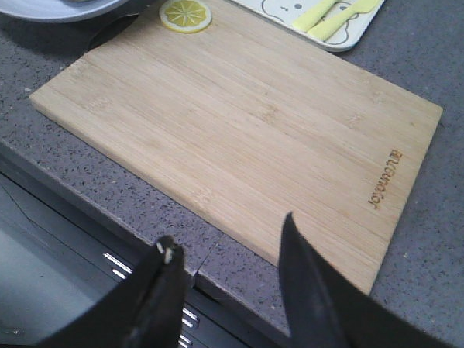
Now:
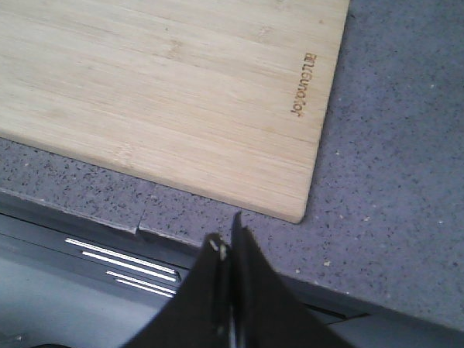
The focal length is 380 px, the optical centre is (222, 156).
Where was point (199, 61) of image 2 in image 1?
[290, 130]
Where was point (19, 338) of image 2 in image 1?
[16, 332]
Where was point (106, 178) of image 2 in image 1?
[180, 215]
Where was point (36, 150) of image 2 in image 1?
[124, 171]
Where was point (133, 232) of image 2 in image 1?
[192, 274]
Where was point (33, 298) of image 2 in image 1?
[41, 296]
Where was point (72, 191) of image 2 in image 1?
[147, 217]
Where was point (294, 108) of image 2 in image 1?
[372, 199]
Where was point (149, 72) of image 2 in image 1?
[242, 128]
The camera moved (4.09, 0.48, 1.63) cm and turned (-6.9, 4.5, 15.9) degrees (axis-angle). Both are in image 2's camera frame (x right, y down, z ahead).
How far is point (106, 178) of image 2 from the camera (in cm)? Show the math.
In image 1: (180, 215)
Lens distortion: small
With the camera's turn undone = (180, 215) rotated by (6.9, -4.5, -15.9) degrees = (162, 183)
Disparity in x = 162 - 106 = 56 px
Pixels from centre = 162 - 222 = -60 px
Depth = (focal length × move right - pixels from centre × move ahead) / disparity = (380 × 4.09 - (-60) × 1.63) / 56 = (1554.2 - (-97.8)) / 56 = 1652 / 56 = 29.5 cm
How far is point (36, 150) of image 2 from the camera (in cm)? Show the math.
In image 1: (124, 171)
Lens distortion: small
With the camera's turn undone = (124, 171) rotated by (6.9, -4.5, -15.9) degrees = (94, 157)
Disparity in x = 94 - 36 = 58 px
Pixels from centre = 94 - 222 = -128 px
Depth = (focal length × move right - pixels from centre × move ahead) / disparity = (380 × 4.09 - (-128) × 1.63) / 58 = (1554.2 - (-208.64)) / 58 = 1762.84 / 58 = 30.4 cm
